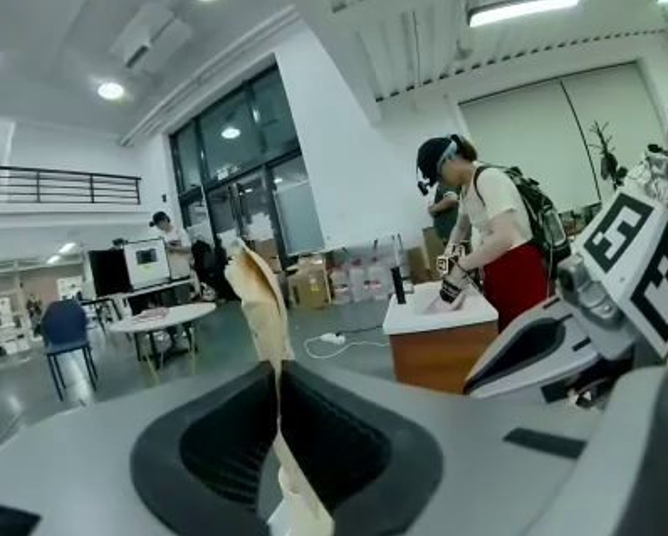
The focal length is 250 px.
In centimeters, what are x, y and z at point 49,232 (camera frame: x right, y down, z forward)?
(-566.4, -54.9, 308.0)

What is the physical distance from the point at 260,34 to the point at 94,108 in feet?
14.417

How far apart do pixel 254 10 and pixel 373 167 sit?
3609 millimetres

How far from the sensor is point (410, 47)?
2.161m

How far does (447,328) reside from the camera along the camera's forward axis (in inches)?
36.51

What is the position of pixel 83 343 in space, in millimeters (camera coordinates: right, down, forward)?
(-2060, 737, 1475)

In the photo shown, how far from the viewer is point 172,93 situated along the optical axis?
12.240 ft

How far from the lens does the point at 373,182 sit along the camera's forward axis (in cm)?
357.1

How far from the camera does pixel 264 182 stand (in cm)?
439.2

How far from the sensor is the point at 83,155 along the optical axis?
3615 millimetres

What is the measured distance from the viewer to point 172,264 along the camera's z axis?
8.864ft

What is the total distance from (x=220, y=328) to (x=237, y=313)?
0.749m

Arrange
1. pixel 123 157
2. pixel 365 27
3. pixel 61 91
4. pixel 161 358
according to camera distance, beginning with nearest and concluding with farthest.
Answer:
pixel 365 27
pixel 161 358
pixel 61 91
pixel 123 157

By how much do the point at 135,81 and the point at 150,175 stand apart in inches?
90.86

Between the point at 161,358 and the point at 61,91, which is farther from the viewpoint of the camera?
the point at 61,91

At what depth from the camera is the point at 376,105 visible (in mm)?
3043

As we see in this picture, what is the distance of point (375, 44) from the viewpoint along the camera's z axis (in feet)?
6.579

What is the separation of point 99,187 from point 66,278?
2.476 m

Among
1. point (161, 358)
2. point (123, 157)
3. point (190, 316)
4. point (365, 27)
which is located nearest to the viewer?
point (190, 316)

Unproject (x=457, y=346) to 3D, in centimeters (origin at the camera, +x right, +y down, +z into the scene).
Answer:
(46.0, 29.2, 93.0)

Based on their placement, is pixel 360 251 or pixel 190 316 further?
pixel 360 251

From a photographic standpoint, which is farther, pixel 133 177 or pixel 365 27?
pixel 133 177

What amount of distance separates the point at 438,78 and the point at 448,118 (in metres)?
0.574
